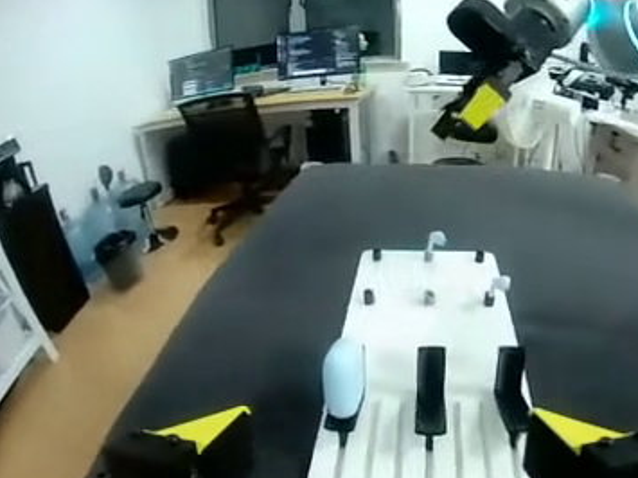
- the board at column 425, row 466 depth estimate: 20.3 cm
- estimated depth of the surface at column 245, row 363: 32.1 cm
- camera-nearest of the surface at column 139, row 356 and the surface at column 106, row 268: the surface at column 139, row 356
